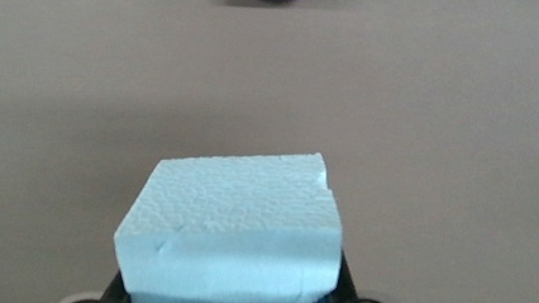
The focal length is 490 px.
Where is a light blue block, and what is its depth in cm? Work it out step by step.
Pixel: (227, 241)
Edge pixels: (124, 278), (335, 278)
Apparent size = 335 - 124 = 211 px
True size ≈ 5.5 cm
Depth = focal length · true size / apparent size = 490 · 5.5 / 211 = 12.8 cm
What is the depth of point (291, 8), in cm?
46.7
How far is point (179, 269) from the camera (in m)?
0.126
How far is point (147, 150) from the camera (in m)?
0.508
